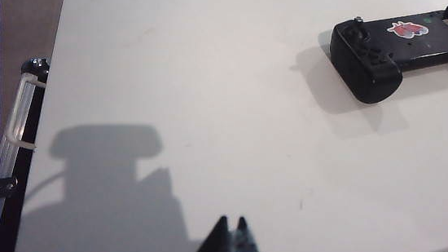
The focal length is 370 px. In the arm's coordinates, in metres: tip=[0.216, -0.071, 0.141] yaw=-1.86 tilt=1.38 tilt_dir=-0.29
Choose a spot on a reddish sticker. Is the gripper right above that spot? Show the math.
Reddish sticker: pixel (407, 30)
Where the gripper would land: below the picture
Gap right in the picture: about 0.183 m
Gap up in the picture: about 0.343 m
Picture right, in the arm's axes = (cos(yaw), sin(yaw)) = (cos(-1.86), sin(-1.86)) = (-0.285, -0.958)
Picture up, in the arm's axes = (-sin(yaw), cos(yaw)) = (0.958, -0.285)
Move = gap right * picture right + gap up * picture up = 0.183 * (-0.285, -0.958) + 0.343 * (0.958, -0.285) = (0.276, -0.273) m
New position = tip + move = (0.216, -0.071) + (0.276, -0.273) = (0.492, -0.344) m
Distance to move = sqrt(0.276^2 + (-0.273)^2) = 0.388 m
Lined up (within 0.02 m)? 0.388 >= 0.02, so no
